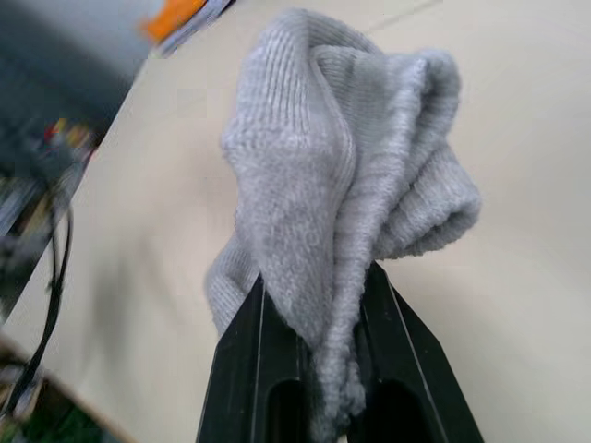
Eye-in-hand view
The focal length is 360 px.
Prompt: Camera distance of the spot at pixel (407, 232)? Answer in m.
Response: approx. 0.076 meters

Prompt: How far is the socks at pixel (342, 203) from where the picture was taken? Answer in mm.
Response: approx. 74 millimeters

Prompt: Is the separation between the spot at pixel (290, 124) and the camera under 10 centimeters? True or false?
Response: true

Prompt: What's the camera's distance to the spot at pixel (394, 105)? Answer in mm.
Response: approx. 75 millimeters

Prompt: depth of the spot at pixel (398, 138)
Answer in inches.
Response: approx. 2.8 inches

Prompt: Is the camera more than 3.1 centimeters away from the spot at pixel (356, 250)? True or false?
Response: true

